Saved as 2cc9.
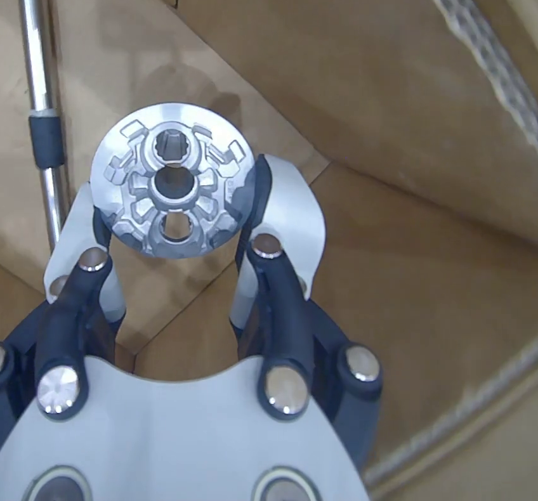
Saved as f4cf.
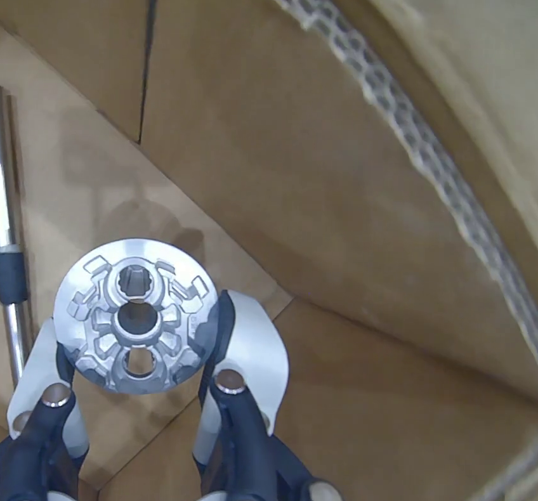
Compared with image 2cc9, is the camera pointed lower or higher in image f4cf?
higher
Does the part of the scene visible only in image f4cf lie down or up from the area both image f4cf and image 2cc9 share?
up
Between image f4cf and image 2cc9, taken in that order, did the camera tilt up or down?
down
